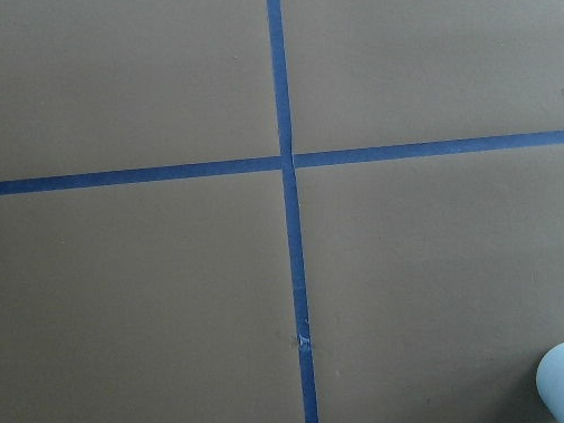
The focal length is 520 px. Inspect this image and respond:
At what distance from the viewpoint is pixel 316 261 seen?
0.38 m

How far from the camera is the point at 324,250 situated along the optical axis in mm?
377

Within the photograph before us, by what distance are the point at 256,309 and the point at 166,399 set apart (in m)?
0.09

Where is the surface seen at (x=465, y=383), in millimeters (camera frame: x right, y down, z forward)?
(135, 127, 376)

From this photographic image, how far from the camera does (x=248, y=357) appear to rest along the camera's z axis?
1.244 ft

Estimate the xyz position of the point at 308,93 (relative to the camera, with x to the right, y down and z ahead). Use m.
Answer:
(0.019, -0.085, 0.376)

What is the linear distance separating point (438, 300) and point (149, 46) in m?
0.28

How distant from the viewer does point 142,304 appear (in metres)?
0.38

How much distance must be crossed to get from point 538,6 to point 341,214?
20.7 centimetres

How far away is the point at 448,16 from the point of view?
1.222ft

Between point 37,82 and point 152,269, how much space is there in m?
0.16

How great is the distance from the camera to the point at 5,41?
0.38 metres

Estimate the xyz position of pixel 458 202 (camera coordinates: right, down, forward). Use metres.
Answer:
(0.128, -0.006, 0.375)

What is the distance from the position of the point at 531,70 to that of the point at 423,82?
3.08 inches

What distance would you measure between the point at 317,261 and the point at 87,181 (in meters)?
0.18

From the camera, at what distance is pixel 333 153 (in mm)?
376

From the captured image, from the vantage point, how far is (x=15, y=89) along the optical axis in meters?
0.38

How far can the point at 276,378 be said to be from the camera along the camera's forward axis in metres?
0.38
